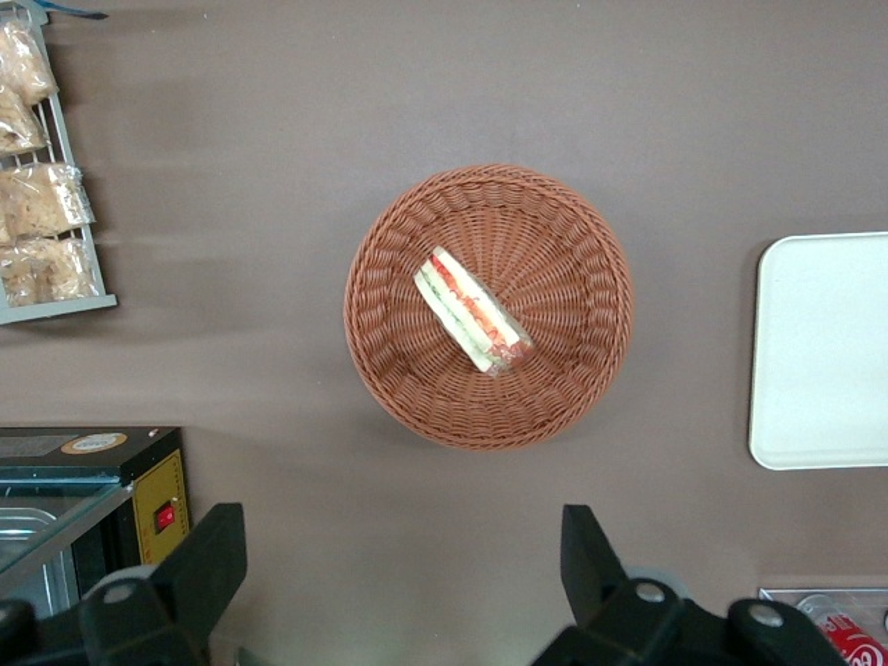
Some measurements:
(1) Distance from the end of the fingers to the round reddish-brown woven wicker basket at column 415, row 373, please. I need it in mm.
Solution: 441 mm
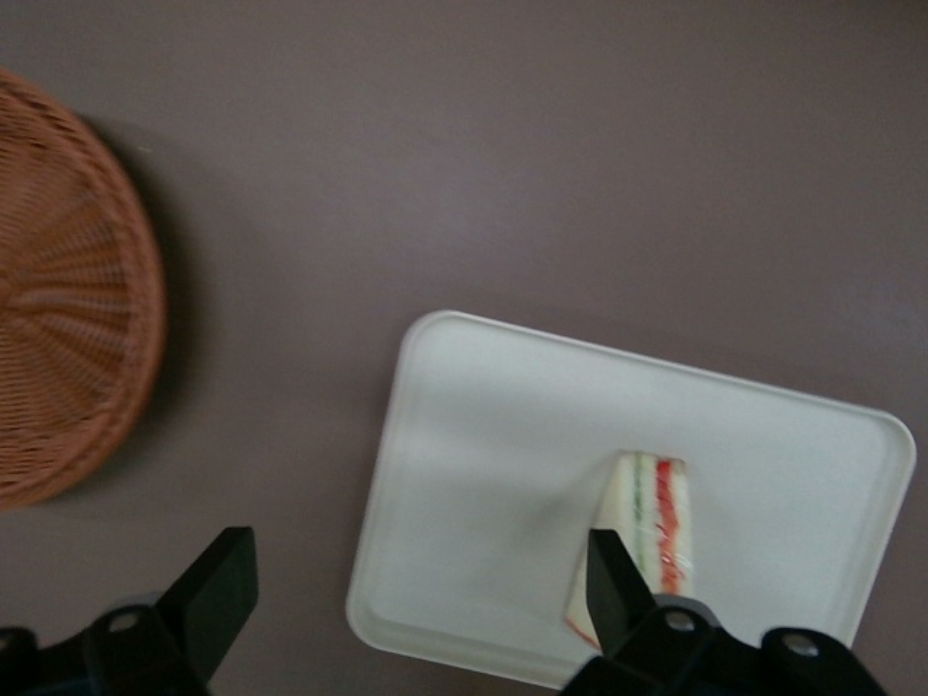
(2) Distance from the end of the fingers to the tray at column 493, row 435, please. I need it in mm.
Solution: 253 mm
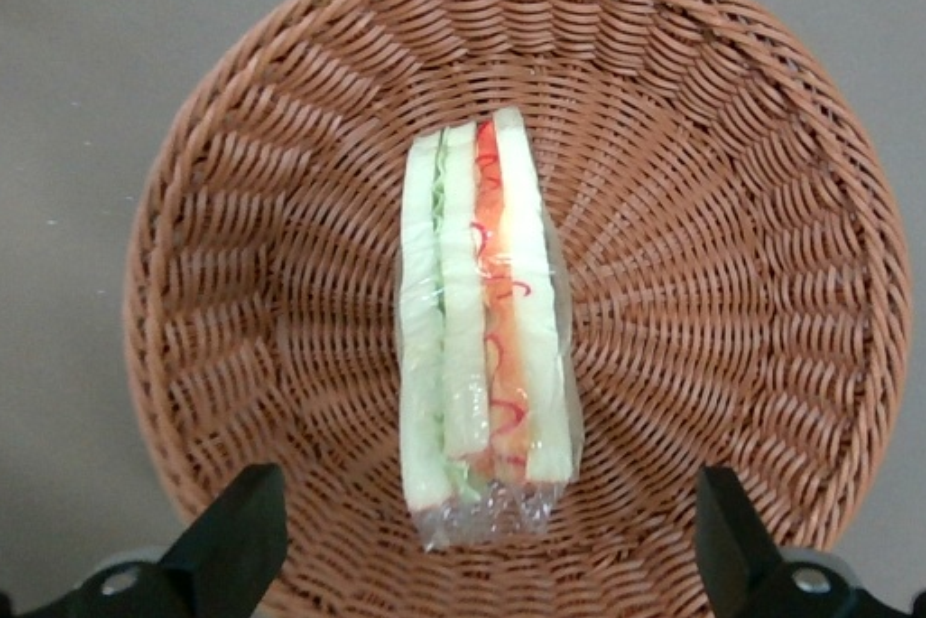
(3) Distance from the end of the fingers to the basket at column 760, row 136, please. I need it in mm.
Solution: 181 mm
